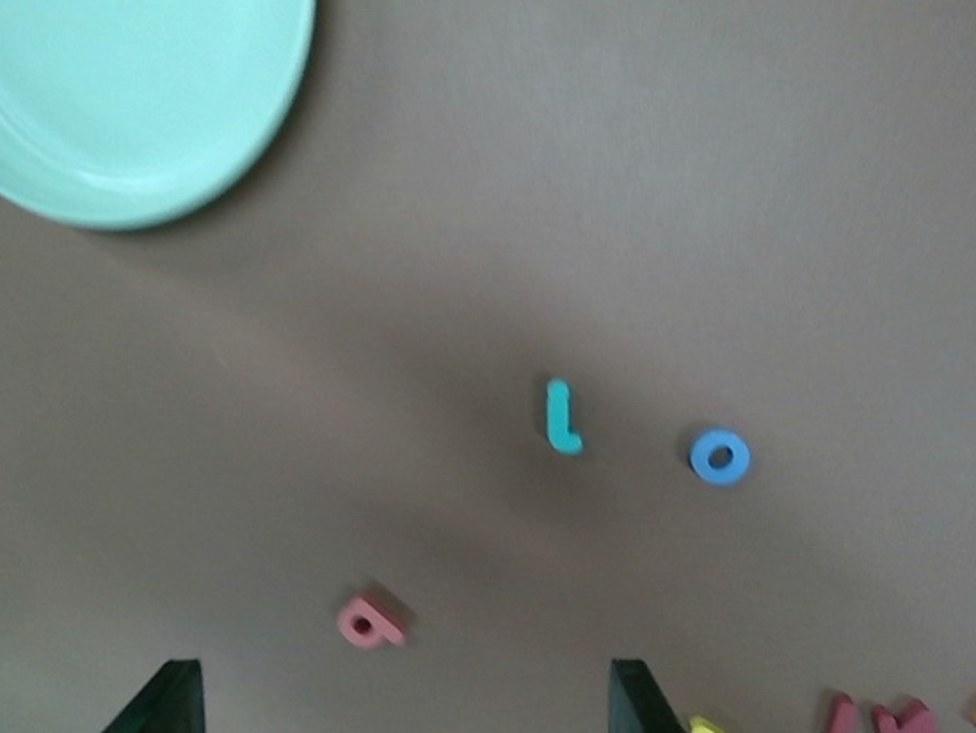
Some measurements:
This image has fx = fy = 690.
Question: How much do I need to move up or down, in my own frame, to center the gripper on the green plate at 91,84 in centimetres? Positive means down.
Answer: -19.5

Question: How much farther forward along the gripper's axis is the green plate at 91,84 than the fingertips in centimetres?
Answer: 15.7

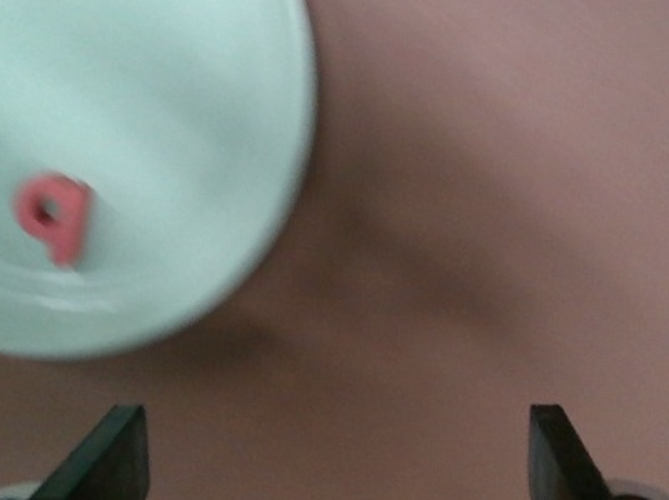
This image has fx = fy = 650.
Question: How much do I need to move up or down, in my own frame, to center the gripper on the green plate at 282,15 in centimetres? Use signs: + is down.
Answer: -10.9

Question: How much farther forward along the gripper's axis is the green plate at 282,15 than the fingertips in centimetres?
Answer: 5.5

